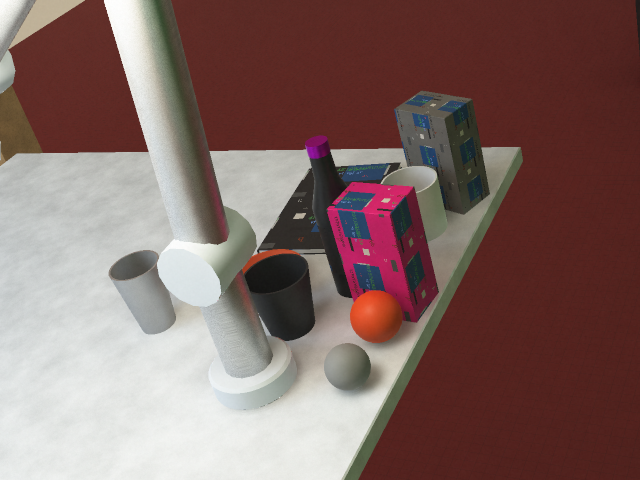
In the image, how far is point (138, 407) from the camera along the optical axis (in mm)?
1194

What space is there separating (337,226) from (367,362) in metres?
0.181

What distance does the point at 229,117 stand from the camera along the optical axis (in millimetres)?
4423

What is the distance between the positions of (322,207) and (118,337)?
37.6cm

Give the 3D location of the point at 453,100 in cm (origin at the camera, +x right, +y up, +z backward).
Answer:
(19.4, 20.3, -133.9)

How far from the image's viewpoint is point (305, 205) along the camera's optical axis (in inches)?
59.42

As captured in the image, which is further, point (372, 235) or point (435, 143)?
point (435, 143)

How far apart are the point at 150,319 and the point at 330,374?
1.103ft

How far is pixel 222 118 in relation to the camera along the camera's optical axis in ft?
14.549

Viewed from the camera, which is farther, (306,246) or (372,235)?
(306,246)

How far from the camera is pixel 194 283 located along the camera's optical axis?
1043 millimetres

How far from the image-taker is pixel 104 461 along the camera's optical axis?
1.122 metres

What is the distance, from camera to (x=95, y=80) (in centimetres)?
542.3

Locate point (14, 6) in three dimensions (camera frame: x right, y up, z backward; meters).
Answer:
(-0.296, 0.226, -0.891)

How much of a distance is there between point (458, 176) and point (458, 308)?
56.34 inches

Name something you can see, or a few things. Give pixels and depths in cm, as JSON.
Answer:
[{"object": "cup", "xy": [287, 304], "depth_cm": 118.9}]

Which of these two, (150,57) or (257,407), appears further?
(257,407)

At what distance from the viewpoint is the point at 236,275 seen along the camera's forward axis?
107.1 centimetres
